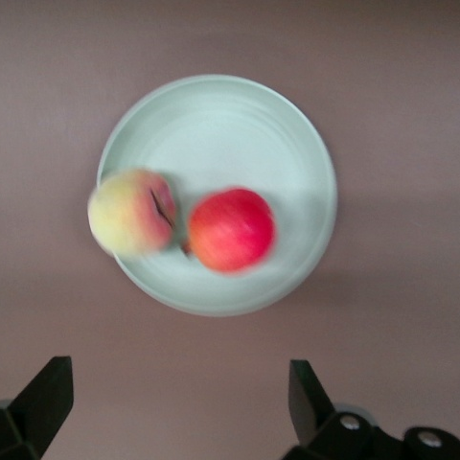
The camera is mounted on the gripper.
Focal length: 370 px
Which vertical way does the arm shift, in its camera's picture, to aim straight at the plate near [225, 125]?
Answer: Nudge it up.
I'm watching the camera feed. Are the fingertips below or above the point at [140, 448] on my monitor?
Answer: In the photo, the fingertips are above the point at [140, 448].
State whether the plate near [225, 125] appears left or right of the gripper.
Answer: Pretty sure it's right.
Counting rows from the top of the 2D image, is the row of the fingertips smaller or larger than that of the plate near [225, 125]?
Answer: The row number is larger for the fingertips.
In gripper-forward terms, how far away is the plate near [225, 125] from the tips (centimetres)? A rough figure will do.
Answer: 21cm ahead.
